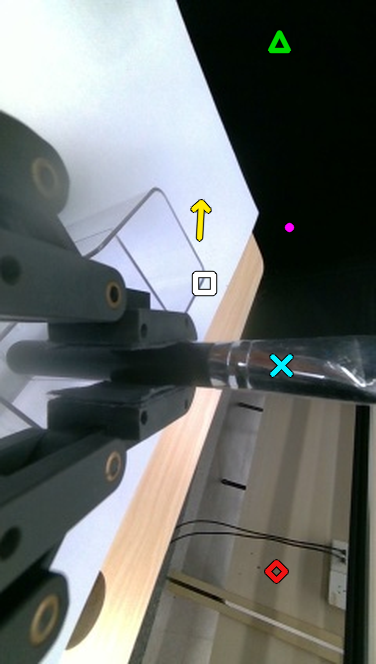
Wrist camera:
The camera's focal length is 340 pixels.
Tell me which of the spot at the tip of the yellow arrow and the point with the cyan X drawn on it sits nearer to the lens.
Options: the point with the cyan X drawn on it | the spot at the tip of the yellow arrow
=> the point with the cyan X drawn on it
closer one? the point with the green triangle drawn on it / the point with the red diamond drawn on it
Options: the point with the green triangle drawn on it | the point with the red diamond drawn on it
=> the point with the green triangle drawn on it
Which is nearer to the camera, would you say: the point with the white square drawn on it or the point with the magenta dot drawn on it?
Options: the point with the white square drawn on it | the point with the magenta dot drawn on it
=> the point with the white square drawn on it
